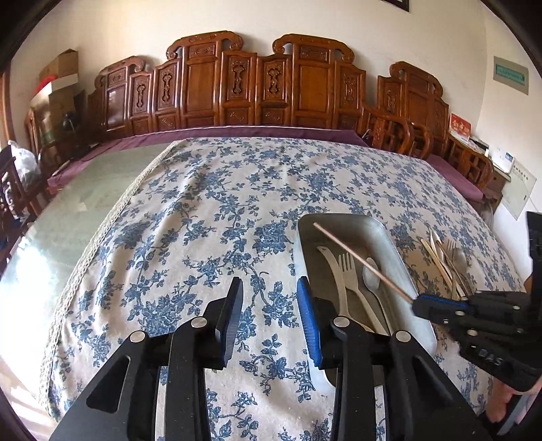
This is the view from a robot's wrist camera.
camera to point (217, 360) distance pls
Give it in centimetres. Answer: 6.1 centimetres or so.
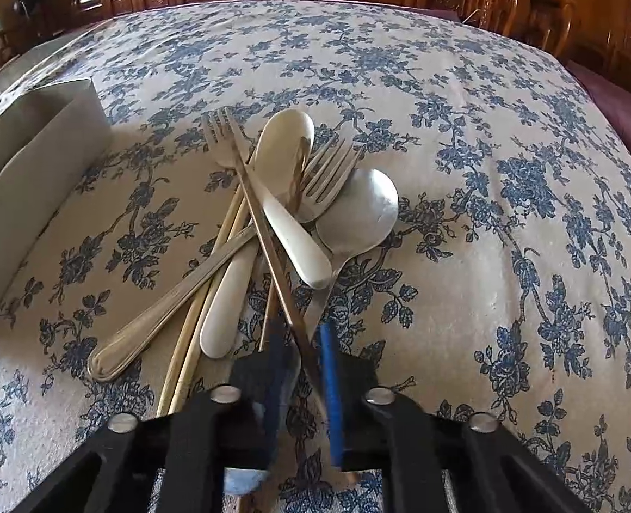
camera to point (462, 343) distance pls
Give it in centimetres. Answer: 13.7 centimetres or so.
